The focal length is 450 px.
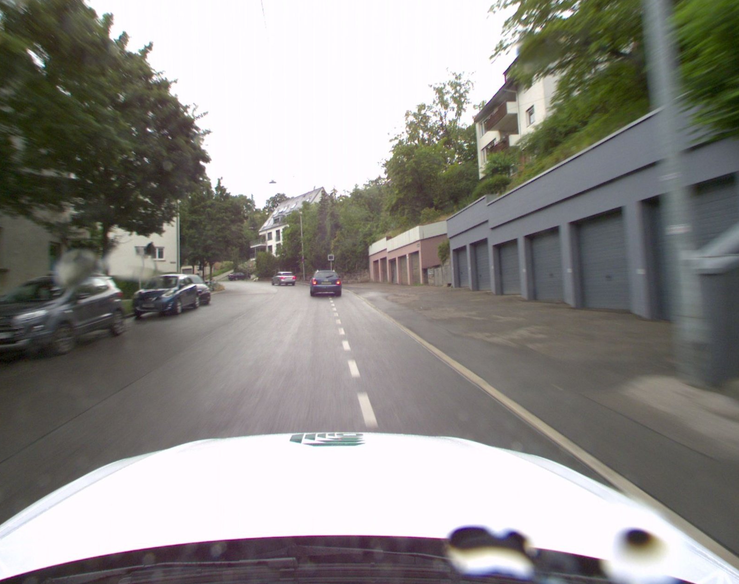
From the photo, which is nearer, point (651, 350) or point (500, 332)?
point (651, 350)

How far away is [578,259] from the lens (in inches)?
548

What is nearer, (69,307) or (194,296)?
(69,307)

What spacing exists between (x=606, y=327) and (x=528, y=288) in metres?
7.56

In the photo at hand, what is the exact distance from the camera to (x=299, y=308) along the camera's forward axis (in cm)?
1638

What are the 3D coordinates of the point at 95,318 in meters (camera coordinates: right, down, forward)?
(-6.44, 0.61, 9.89)

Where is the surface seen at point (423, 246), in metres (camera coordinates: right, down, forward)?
(3.63, -3.29, 32.60)

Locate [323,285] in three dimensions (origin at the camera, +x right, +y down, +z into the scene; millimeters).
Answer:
(-2574, -400, 23759)

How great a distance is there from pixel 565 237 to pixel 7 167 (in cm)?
1487

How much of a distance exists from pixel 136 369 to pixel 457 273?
2097 cm

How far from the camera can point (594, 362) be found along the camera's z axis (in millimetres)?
6553

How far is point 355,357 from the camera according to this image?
300 inches

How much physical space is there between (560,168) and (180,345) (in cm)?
1182

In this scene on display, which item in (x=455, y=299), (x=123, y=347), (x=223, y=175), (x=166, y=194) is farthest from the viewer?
(x=223, y=175)

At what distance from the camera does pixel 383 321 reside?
12652 millimetres

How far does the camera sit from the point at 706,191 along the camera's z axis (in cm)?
954

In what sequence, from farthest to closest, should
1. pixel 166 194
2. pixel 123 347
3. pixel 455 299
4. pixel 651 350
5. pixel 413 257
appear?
pixel 413 257 → pixel 166 194 → pixel 455 299 → pixel 123 347 → pixel 651 350

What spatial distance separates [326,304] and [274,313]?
12.5ft

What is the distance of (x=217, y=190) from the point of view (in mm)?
45193

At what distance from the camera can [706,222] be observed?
9643mm

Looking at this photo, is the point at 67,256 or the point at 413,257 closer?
the point at 67,256

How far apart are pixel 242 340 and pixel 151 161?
9.89m

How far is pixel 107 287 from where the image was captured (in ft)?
35.6
